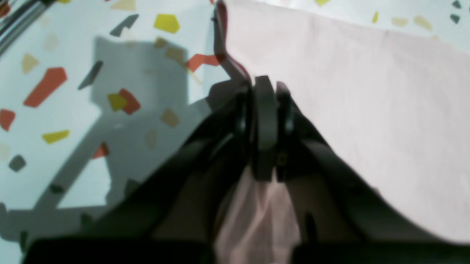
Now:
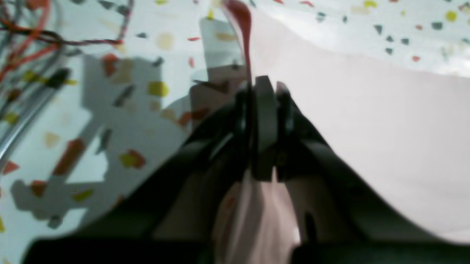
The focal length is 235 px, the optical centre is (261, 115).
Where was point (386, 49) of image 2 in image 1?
[451, 16]
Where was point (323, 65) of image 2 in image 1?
[372, 24]
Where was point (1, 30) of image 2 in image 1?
out of view
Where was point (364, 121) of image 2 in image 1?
[415, 99]
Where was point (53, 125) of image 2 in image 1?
[34, 47]
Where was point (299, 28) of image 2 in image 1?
out of view
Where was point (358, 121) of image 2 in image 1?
[408, 97]
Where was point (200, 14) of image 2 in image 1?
out of view
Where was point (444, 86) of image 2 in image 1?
out of view
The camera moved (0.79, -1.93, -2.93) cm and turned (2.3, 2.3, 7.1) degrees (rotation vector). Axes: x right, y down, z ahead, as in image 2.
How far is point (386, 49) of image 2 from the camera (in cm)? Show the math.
Same point in image 1: (451, 16)
Lens distortion: small
Corrected for the turn = (451, 16) rotated by (-2.3, -2.3, -7.1) degrees = (421, 9)
Disparity in y = 9 - 49 = -40 px
Pixels from centre = 9 - 115 = -106 px
Depth = (focal length * move down - pixels from centre * move ahead) / disparity = (235 * (-1.93) - (-106) * (-2.93)) / (-40) = (-453.55 - 310.58) / (-40) = -764.13 / (-40) = 19.1 cm
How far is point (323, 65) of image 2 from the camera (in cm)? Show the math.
Same point in image 1: (372, 24)
Lens distortion: small
Corrected for the turn = (372, 24) rotated by (-2.3, -2.3, -7.1) degrees = (348, 24)
Disparity in y = 24 - 65 = -41 px
Pixels from centre = 24 - 115 = -91 px
Depth = (focal length * move down - pixels from centre * move ahead) / disparity = (235 * (-1.93) - (-91) * (-2.93)) / (-41) = (-453.55 - 266.63) / (-41) = -720.18 / (-41) = 17.6 cm
